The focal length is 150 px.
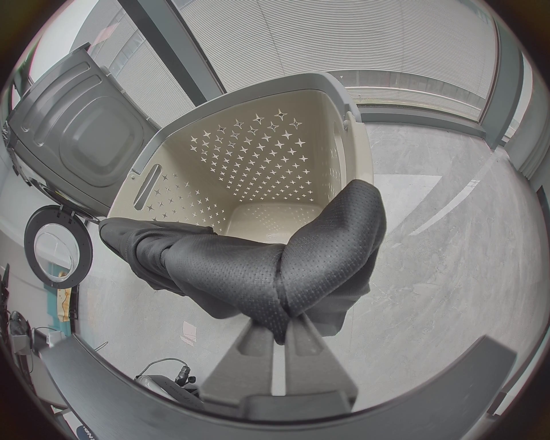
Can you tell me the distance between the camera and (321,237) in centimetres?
6.7

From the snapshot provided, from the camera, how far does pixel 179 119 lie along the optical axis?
232mm

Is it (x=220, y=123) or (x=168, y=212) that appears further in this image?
(x=168, y=212)

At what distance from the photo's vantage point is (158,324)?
451 mm

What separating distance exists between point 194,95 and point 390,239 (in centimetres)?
84.3

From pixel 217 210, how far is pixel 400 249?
549mm

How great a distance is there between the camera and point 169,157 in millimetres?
291

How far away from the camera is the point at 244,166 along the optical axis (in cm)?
34.4

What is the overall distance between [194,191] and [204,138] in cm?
15.6

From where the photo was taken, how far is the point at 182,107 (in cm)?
57.4

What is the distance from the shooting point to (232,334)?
0.368 meters

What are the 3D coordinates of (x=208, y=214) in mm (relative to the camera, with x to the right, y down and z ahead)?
(-204, -16, 427)

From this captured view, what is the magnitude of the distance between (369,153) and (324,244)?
0.183ft

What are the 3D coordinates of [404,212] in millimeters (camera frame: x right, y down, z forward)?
(379, -21, 355)

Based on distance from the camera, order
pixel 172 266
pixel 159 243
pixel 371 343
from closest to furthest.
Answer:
pixel 172 266 < pixel 159 243 < pixel 371 343

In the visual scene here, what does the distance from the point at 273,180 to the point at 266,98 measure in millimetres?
204

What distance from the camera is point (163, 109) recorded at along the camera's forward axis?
572 mm

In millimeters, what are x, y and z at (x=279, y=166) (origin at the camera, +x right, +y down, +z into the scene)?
(7, -119, 320)

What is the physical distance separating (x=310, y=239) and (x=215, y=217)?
0.439 metres

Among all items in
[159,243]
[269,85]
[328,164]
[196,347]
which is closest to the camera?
[159,243]

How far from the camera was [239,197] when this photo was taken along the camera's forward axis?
19.08 inches

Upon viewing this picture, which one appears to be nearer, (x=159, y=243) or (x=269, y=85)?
(x=159, y=243)
